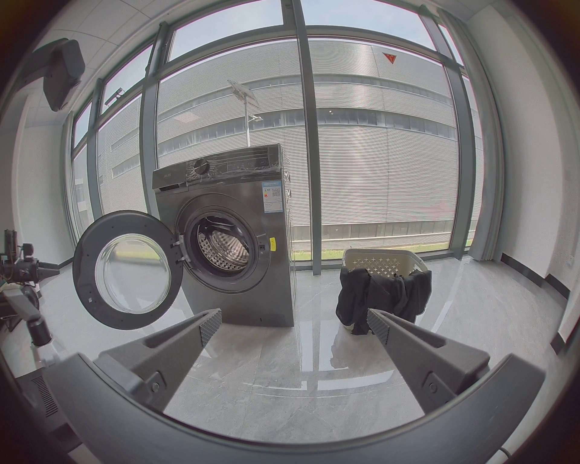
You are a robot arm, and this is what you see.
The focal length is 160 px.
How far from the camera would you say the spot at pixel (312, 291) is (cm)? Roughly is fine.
Roughly 102 cm from the viewpoint.
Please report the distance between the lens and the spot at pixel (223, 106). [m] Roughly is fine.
It's 0.99 m away.
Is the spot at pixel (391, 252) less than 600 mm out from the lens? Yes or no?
No
